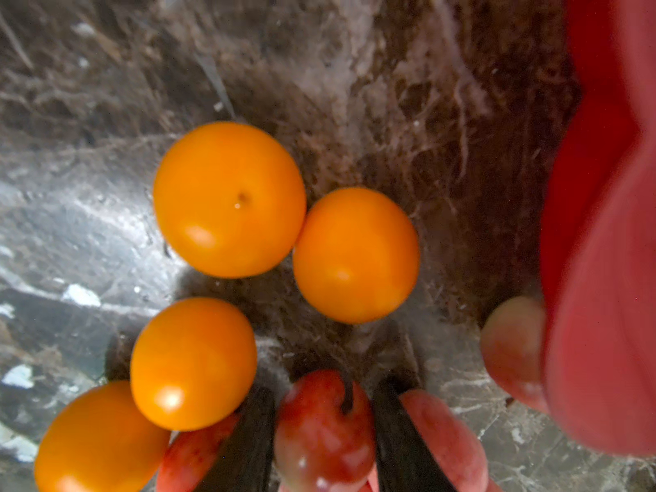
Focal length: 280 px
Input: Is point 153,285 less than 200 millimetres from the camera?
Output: Yes
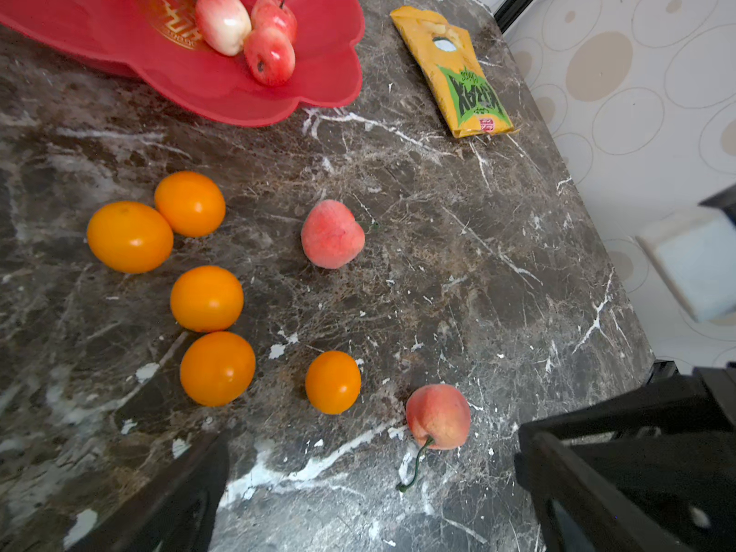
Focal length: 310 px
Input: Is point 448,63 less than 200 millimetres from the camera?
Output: No
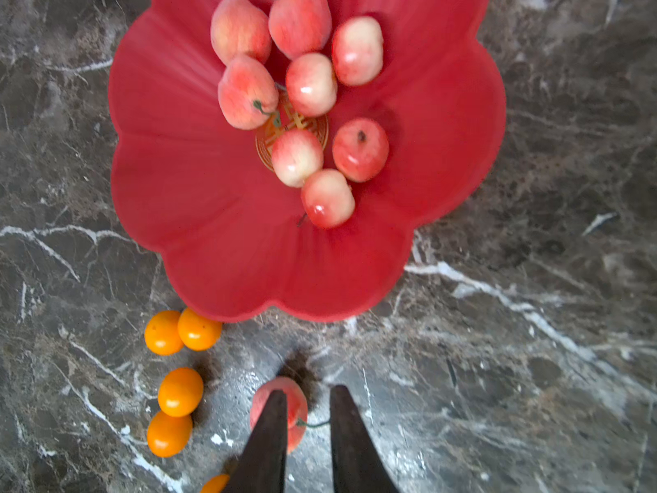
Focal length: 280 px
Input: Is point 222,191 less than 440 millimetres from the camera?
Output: Yes
